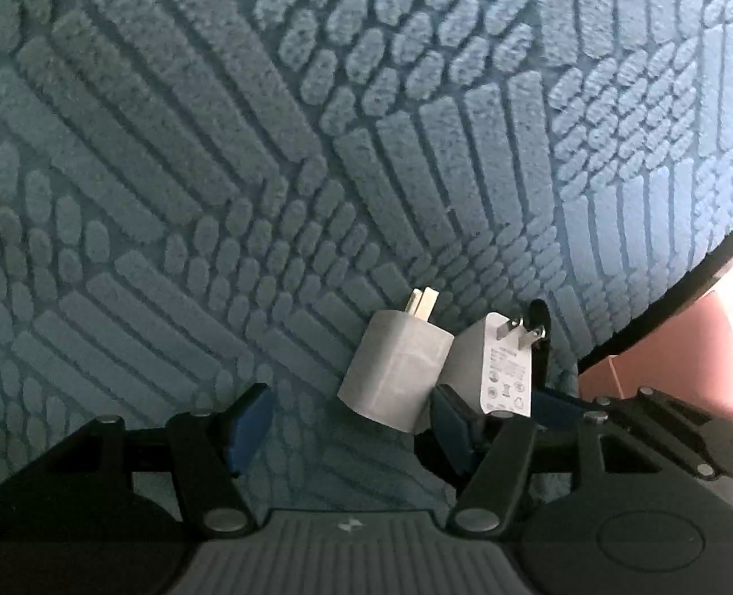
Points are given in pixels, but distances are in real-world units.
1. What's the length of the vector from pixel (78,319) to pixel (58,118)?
~6.1 cm
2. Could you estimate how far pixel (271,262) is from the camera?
~11.8 cm
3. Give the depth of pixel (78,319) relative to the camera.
~10.3 cm
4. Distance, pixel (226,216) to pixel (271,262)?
~2.1 cm
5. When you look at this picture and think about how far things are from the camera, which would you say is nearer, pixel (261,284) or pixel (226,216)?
pixel (226,216)
